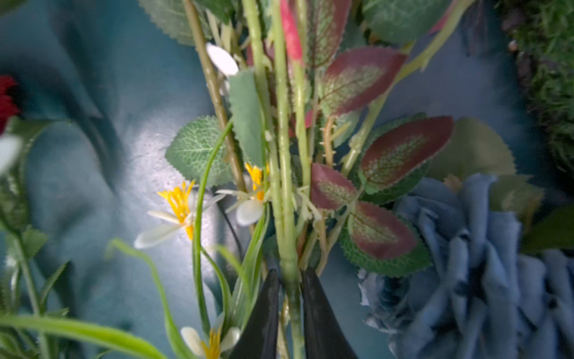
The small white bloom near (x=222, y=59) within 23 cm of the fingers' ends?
Yes
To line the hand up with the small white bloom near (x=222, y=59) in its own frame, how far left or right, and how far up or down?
Left 2.4 cm, up 8.9 cm
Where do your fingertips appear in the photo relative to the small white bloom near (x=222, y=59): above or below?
Below
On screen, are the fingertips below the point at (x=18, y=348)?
No
